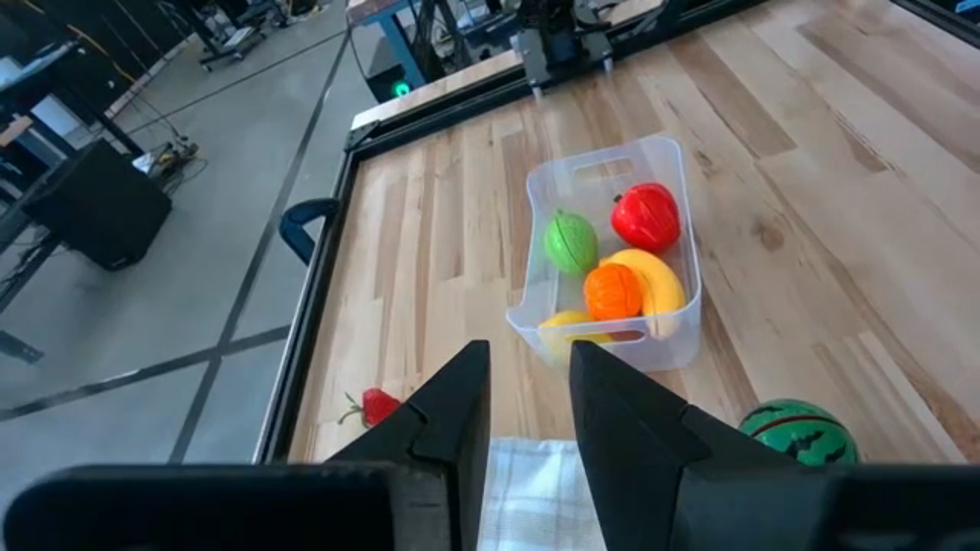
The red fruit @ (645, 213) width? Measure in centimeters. 5.9 centimeters
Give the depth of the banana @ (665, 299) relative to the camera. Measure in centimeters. 38.4 centimeters
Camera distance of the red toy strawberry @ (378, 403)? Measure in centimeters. 44.6 centimeters
